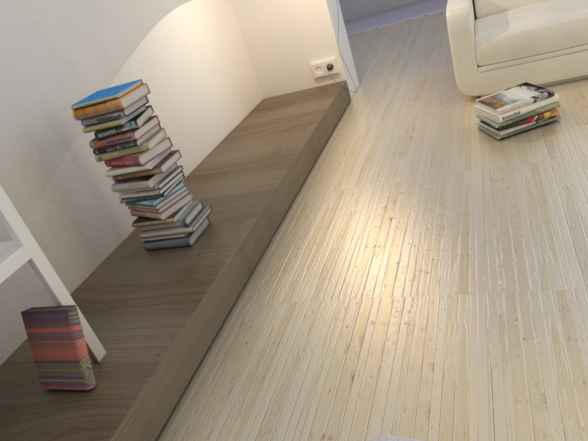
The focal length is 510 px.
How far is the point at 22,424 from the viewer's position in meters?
1.52

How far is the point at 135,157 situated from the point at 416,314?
123cm

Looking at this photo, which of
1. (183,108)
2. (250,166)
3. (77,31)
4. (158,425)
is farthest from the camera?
(183,108)

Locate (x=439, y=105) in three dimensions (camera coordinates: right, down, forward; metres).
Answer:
(0.93, -0.73, 3.25)

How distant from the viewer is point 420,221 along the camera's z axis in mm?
2136

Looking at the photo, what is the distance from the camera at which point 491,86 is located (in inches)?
120

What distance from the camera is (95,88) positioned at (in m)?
2.42

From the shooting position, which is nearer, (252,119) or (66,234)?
(66,234)

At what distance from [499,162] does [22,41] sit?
213cm

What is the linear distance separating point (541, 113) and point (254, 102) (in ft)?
7.07

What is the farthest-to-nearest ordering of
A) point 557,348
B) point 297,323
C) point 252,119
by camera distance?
1. point 252,119
2. point 297,323
3. point 557,348

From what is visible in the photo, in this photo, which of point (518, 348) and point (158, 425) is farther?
point (158, 425)

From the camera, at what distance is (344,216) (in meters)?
2.37

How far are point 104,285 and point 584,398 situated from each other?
69.2 inches

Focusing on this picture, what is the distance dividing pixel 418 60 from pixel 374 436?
146 inches

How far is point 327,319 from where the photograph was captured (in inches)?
69.7

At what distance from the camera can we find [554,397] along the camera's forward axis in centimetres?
125

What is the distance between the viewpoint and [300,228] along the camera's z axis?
2400 mm

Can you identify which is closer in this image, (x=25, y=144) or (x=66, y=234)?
(x=25, y=144)

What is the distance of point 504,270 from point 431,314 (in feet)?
1.02

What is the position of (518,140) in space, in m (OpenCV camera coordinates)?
(1.10, -0.39, 2.51)

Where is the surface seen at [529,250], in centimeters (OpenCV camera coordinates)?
(82, 10, 176)

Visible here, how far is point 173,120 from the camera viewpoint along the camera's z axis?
2.97m
